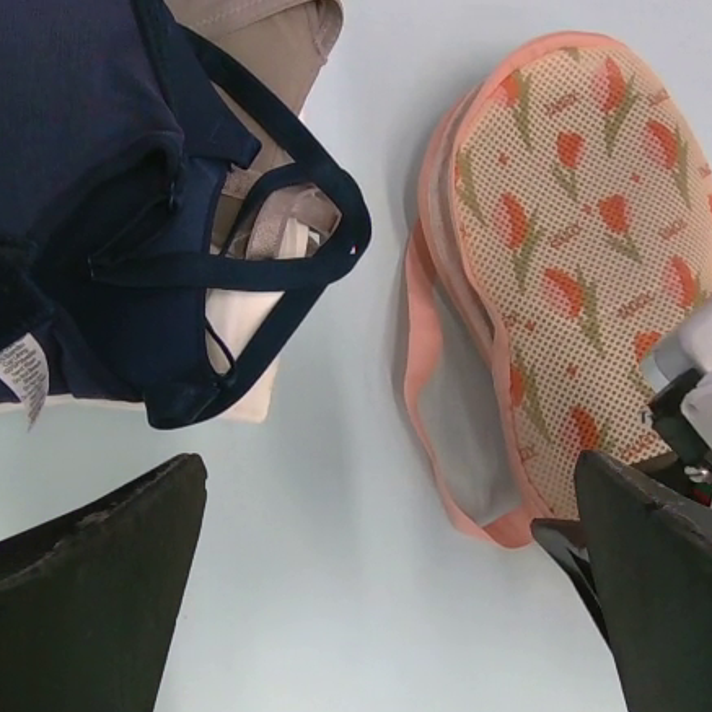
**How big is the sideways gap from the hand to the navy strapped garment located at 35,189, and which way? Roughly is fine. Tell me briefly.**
From here, 10 centimeters left.

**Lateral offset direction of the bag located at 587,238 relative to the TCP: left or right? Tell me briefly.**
I'm going with right.

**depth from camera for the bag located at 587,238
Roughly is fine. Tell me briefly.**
It's about 38 centimeters away.

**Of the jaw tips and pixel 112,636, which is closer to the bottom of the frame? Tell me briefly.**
Pixel 112,636 is nearer the bottom of the frame than the jaw tips.

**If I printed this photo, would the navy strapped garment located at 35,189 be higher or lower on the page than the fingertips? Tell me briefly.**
In the photo, the navy strapped garment located at 35,189 appears higher than the fingertips.

